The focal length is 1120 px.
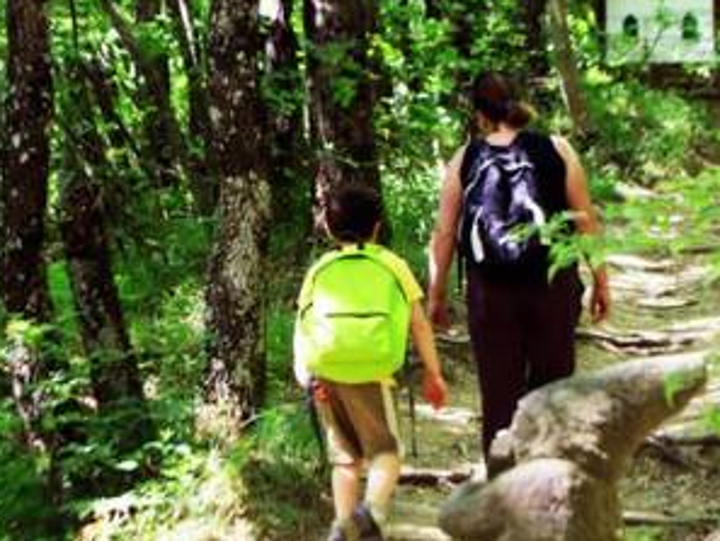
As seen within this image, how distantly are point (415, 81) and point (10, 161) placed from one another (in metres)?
6.11

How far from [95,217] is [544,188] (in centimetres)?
397

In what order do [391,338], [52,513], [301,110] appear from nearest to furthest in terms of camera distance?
[391,338] < [52,513] < [301,110]

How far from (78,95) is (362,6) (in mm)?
4009

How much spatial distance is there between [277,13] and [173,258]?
9.62 ft

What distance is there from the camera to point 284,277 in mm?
10195

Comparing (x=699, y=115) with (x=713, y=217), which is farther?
(x=699, y=115)

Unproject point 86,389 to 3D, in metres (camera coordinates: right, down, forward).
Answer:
(-1.93, 0.84, 7.89)

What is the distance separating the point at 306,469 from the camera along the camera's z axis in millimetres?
6705

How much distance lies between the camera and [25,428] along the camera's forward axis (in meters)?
7.30

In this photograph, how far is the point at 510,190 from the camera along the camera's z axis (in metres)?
5.14

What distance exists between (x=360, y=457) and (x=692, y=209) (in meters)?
2.53

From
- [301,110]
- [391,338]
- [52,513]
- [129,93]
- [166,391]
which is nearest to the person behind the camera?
[391,338]

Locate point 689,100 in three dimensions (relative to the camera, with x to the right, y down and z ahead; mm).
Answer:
(7401, -3810, 25097)

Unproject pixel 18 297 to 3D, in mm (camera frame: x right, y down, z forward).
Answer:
(-2206, 172, 7217)

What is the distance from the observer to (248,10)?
6940mm

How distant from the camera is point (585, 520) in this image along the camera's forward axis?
3.68 meters

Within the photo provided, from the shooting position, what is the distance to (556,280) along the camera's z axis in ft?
17.1

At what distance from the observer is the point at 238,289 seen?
270 inches

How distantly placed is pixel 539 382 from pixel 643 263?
33.9 feet

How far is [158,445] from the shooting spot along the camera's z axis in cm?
645
